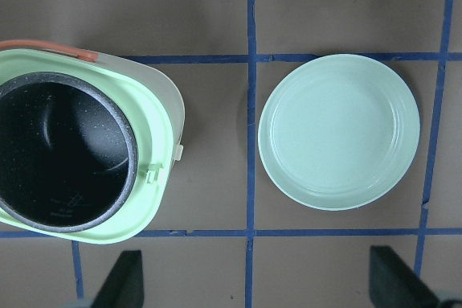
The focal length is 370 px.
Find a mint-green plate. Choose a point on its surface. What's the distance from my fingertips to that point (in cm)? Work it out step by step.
Where the fingertips would meet: at (254, 257), depth ~ 16.0 cm
Mint-green plate: at (339, 130), depth ~ 48.0 cm
Ahead = object depth - fingertip depth = 48.0 - 16.0 = 32.0 cm
Right of the fingertips ~ 13.2 cm
Down from the fingertips ~ -4.4 cm
Distance = sqrt(ahead**2 + right**2 + down**2) = sqrt(32.0**2 + 13.2**2 + (-4.4)**2) = 34.9 cm
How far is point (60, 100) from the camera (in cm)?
42.0
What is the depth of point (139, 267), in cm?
14.2
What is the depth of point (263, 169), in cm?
50.1
